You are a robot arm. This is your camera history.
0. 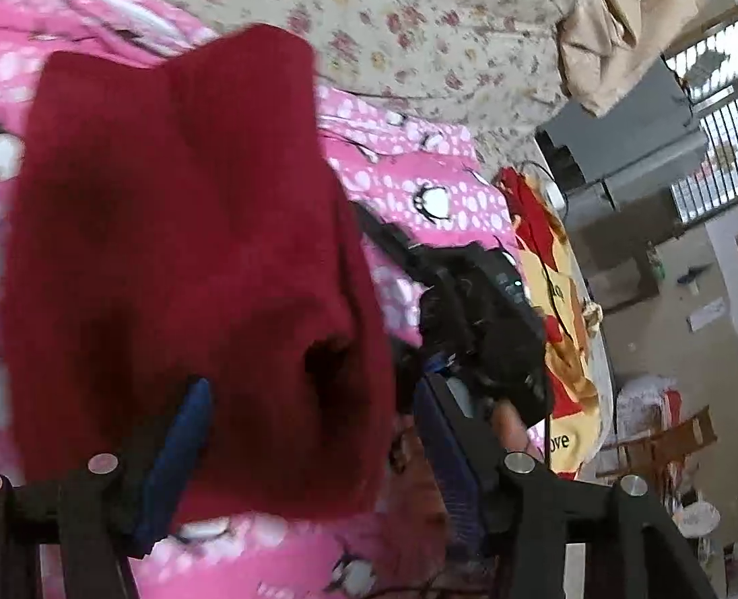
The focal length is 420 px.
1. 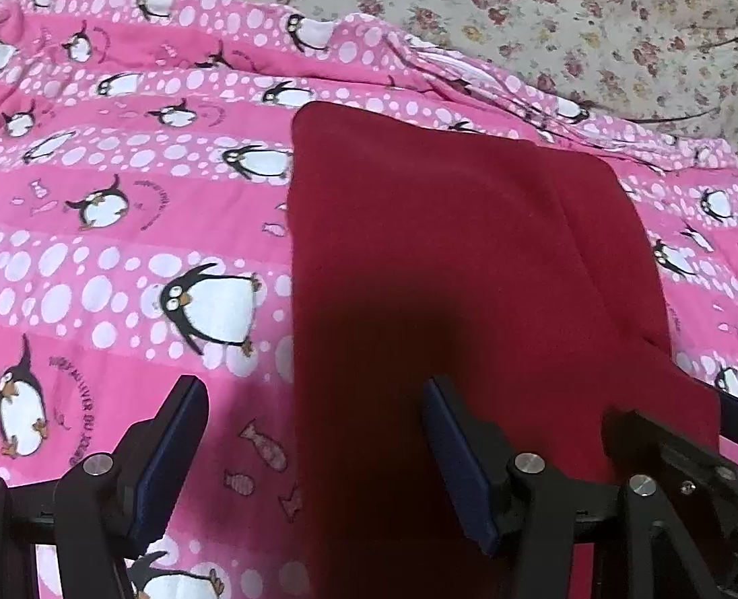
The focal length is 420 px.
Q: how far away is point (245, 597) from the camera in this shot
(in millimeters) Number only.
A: 132
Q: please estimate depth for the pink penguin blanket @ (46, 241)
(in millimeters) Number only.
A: 194
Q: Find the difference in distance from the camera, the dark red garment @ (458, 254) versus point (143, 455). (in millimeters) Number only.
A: 89
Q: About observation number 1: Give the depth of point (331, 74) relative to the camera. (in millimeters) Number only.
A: 391
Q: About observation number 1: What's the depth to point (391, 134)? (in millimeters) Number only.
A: 204
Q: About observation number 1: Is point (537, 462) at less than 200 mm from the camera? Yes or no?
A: Yes.
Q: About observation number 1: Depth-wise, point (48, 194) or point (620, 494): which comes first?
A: point (620, 494)
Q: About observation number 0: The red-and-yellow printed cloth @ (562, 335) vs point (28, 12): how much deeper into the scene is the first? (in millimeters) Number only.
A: 382
